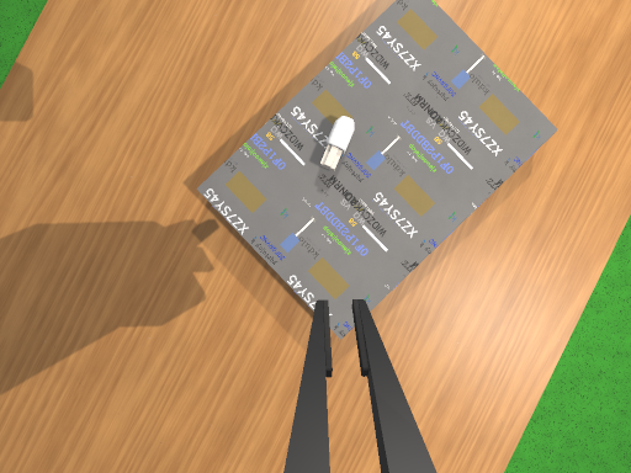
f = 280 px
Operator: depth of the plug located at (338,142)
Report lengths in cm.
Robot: 20.5 cm
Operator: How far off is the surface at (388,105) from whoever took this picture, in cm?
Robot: 22.0 cm
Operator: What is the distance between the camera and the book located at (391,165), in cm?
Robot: 22.0 cm
